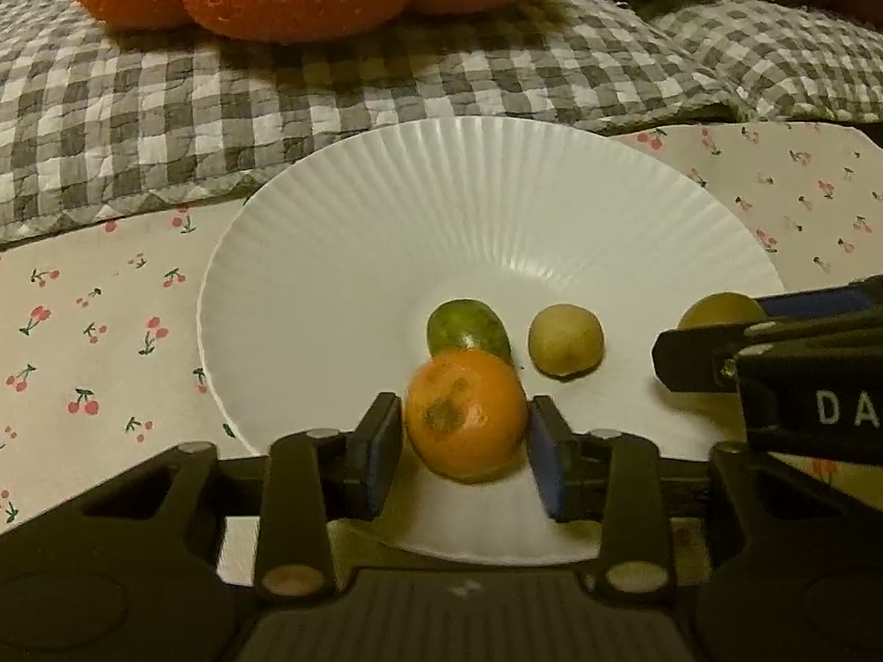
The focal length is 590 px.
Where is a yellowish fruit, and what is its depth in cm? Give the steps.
Location: (566, 336)
Opposite edges: (528, 349), (602, 331)
Apparent size = sqrt((602 - 528)^2 + (349 - 331)^2) = 76 px
Physical size: about 2.7 cm
Distance from the camera = focal length * physical size / apparent size = 590 * 2.7 / 76 = 21.0 cm
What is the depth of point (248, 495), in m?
0.094
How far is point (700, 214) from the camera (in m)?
0.240
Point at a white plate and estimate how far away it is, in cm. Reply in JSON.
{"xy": [330, 272], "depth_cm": 22.3}
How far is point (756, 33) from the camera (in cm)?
43.3
